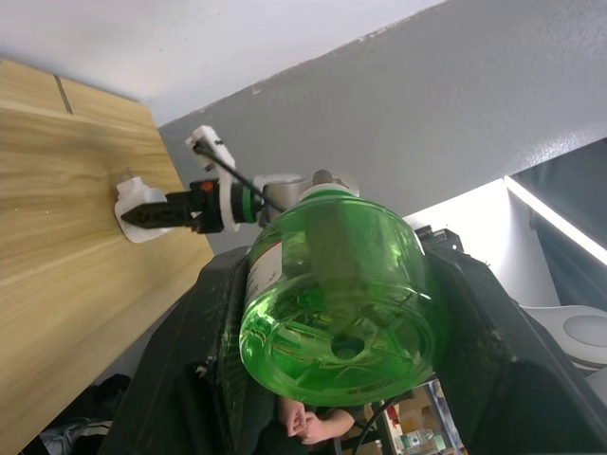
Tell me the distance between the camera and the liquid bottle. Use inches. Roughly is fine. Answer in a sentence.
The camera is separated from the liquid bottle by 3 inches.
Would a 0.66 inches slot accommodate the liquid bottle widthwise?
No.
